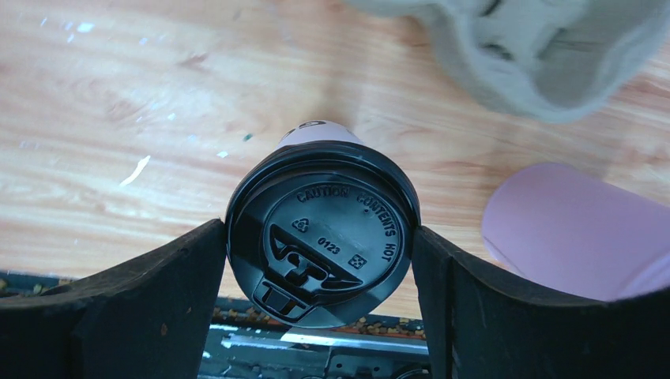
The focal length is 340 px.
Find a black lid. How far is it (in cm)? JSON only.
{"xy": [321, 216], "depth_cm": 13.3}
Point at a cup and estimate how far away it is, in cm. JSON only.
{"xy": [573, 230], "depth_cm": 22.1}
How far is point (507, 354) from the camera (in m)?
0.066
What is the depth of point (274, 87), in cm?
25.9
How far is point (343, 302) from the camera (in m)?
0.147
